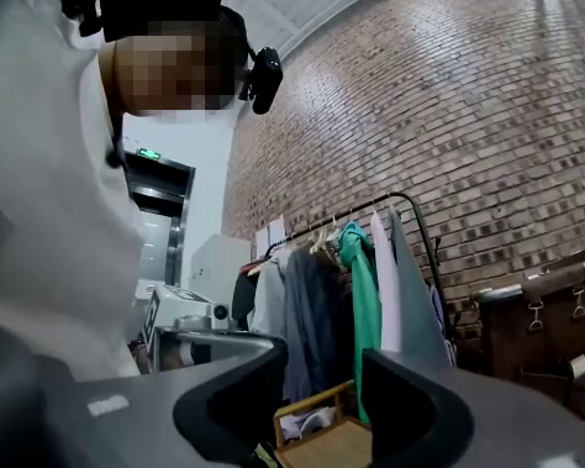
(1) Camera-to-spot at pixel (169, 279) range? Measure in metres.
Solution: About 2.25 m
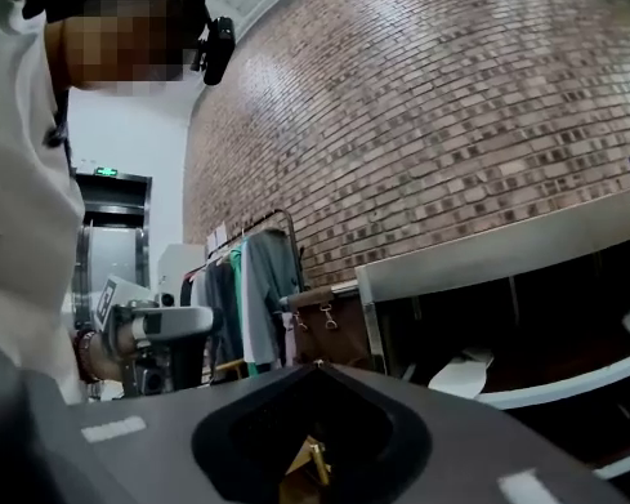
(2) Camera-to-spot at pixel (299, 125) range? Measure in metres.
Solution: About 1.27 m
